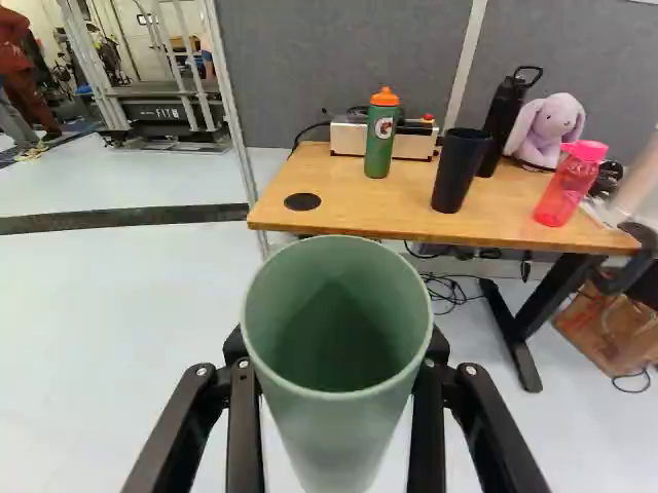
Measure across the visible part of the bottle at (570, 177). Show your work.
Real size ~ 17.4 cm
Opposite edges: (551, 226), (586, 141)
Size in pixels = sqrt((586 - 551)**2 + (226 - 141)**2) = 92 px
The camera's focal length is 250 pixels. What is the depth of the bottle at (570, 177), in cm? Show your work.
Distance = focal length * real size / size in pixels = 250 * 17.4 / 92 = 47.3 cm
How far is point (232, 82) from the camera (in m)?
0.915
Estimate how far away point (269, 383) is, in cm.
7.9
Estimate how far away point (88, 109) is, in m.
2.685
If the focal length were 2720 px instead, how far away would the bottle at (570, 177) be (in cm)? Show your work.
Distance = focal length * real size / size in pixels = 2720 * 17.4 / 92 = 514.4 cm
